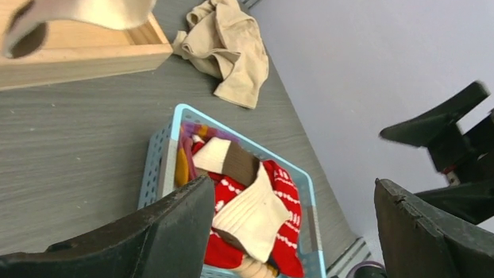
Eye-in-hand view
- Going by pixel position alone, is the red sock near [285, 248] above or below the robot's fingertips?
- In the image, the red sock near [285, 248] is below the robot's fingertips.
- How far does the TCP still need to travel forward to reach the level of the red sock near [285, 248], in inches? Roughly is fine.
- Roughly 4 inches.
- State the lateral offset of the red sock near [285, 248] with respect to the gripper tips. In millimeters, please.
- Roughly 15 millimeters left for the red sock near [285, 248].
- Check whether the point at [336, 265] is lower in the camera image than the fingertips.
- Yes.
